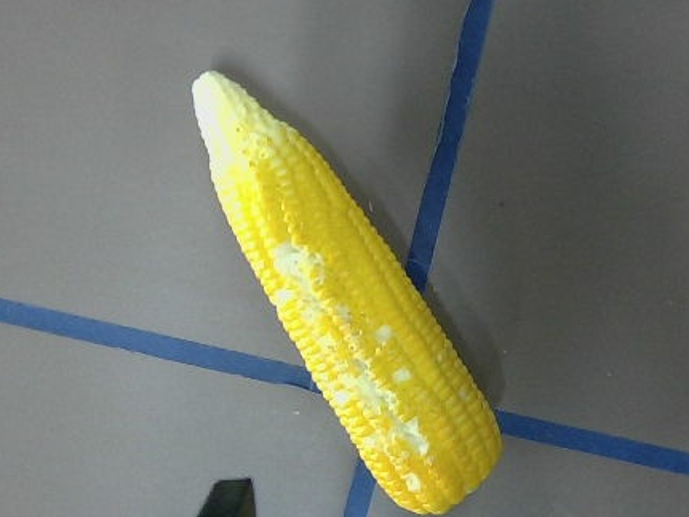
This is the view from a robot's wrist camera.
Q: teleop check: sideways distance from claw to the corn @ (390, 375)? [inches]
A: 0.9 inches to the left.
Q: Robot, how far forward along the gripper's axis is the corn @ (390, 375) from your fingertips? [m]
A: 0.110 meters.
